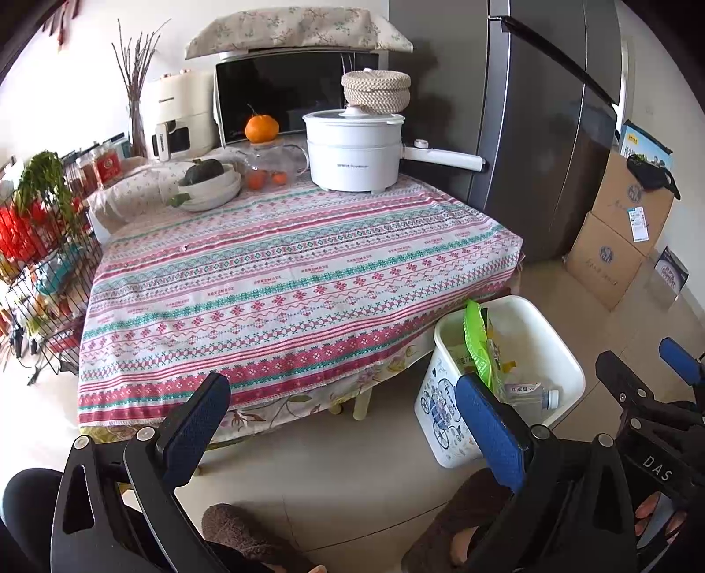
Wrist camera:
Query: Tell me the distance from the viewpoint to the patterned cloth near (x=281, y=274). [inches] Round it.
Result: It's roughly 16in from the lens.
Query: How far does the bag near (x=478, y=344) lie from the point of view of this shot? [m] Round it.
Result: It's roughly 0.32m from the lens.
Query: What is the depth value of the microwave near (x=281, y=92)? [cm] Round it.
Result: About 56cm.
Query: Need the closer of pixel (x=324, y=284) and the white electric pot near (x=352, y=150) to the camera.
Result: That's pixel (x=324, y=284).
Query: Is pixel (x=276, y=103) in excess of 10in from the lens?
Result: Yes.
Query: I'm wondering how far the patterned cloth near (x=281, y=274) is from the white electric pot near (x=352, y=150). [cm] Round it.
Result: Around 31cm, point to point.
